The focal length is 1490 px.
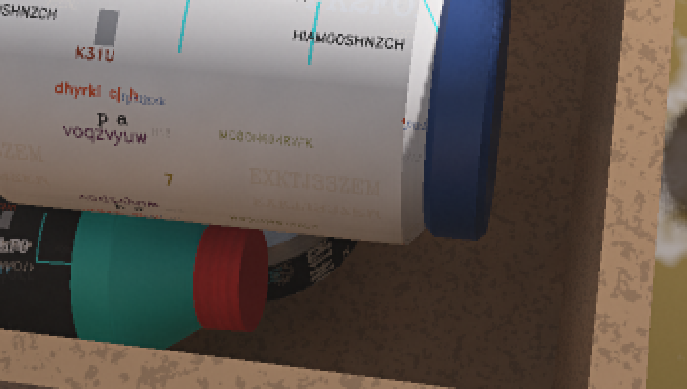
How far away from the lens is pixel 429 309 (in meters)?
0.479

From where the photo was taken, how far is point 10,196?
38.9 cm

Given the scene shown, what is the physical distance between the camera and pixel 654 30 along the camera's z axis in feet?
1.070

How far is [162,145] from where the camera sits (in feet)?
1.191

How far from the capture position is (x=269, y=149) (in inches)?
14.11
